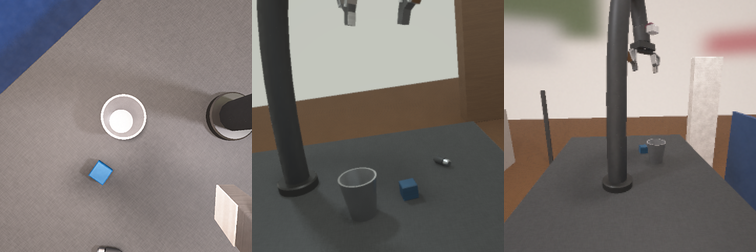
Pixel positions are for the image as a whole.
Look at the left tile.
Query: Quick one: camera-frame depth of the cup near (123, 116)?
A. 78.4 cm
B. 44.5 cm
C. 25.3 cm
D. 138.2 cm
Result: B
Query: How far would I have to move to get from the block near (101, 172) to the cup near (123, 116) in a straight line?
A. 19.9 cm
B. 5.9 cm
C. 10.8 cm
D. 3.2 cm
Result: C
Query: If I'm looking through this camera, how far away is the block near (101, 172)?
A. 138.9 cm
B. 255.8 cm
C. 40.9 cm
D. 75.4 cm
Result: C
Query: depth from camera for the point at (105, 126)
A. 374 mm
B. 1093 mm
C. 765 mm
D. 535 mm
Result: A
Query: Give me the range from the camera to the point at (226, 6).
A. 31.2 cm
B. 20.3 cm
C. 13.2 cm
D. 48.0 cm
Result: D
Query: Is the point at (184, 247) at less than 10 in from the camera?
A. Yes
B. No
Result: B
